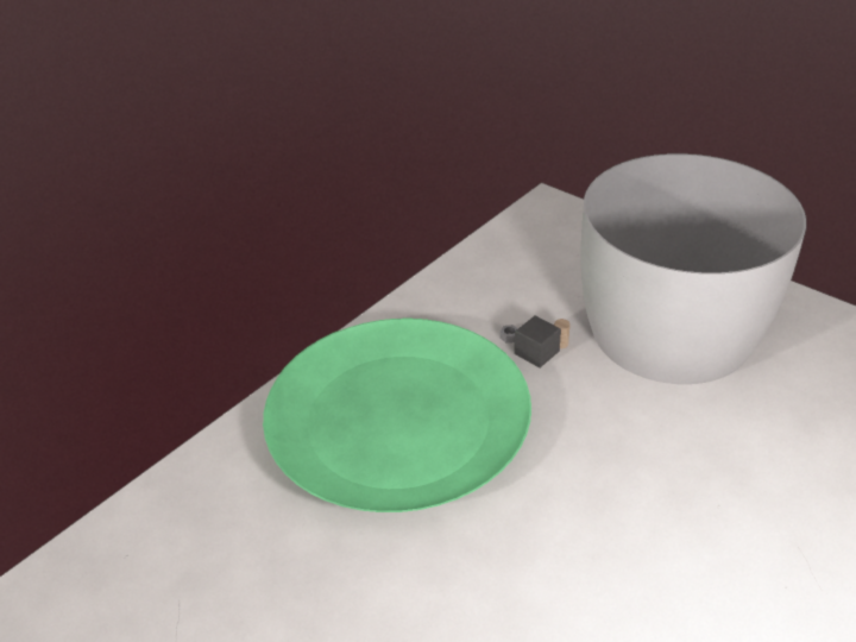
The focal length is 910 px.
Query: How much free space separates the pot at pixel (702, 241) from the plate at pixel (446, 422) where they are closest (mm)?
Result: About 98 mm.
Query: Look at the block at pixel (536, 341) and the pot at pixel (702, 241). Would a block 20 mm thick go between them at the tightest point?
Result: Yep.
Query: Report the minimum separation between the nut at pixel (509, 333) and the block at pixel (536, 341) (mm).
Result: About 11 mm.
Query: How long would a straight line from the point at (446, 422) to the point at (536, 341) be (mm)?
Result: About 133 mm.
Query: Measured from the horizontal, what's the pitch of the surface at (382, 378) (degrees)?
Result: About 0 deg.
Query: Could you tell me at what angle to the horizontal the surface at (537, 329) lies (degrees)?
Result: About 0 deg.
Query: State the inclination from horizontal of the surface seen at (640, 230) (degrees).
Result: About 82 deg.
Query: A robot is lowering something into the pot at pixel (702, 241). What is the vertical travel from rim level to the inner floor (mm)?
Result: About 159 mm.
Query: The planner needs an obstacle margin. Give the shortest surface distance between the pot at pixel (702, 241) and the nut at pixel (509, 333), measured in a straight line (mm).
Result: About 78 mm.
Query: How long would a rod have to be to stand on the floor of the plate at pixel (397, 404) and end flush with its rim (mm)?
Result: About 19 mm.
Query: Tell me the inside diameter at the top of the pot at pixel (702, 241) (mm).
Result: About 215 mm.
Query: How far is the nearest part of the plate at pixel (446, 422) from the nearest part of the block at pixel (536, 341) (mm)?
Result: About 21 mm.
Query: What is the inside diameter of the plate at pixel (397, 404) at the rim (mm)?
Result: About 270 mm.
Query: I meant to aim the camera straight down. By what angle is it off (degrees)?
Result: About 50 deg.
